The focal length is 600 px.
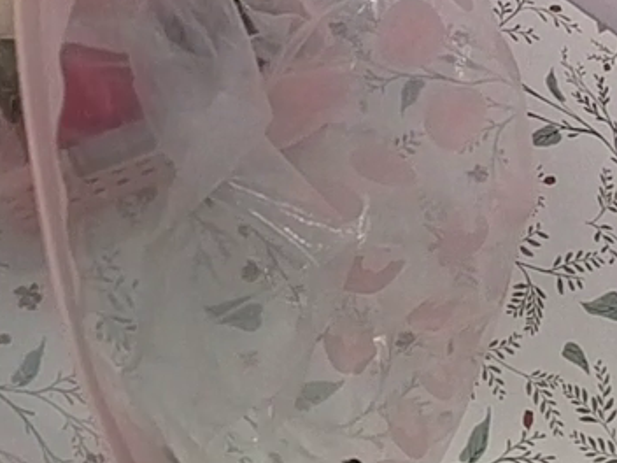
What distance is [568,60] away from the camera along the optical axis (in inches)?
15.81

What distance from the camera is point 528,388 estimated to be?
321 millimetres

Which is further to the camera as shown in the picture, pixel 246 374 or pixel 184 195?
pixel 184 195

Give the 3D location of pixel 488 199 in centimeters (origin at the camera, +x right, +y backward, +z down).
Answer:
(11.1, -35.7, -1.9)

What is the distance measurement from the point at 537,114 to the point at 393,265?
153 millimetres

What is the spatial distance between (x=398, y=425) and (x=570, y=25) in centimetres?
31.8

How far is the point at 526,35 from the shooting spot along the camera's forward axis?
0.406 meters

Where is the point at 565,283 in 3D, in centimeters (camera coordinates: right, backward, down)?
(15.7, -34.4, 3.3)

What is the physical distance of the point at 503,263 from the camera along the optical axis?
34.4cm

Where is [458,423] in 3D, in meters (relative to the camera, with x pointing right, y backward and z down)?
(0.083, -0.312, 0.105)

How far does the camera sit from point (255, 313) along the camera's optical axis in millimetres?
320

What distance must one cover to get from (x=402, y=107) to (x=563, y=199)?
4.74 inches

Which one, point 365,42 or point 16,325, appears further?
point 365,42

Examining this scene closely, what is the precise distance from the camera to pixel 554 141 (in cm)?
37.7

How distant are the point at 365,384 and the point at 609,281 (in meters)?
0.169

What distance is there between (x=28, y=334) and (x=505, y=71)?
34.8 centimetres

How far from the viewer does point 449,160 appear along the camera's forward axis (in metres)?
0.361

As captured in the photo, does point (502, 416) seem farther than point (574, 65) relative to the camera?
No

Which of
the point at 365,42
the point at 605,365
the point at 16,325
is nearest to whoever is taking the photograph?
the point at 16,325

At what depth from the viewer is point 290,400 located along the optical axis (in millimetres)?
304

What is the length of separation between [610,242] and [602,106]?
0.339 ft

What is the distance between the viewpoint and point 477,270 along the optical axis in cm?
34.1

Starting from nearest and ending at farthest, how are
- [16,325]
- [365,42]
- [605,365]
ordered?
[16,325], [605,365], [365,42]
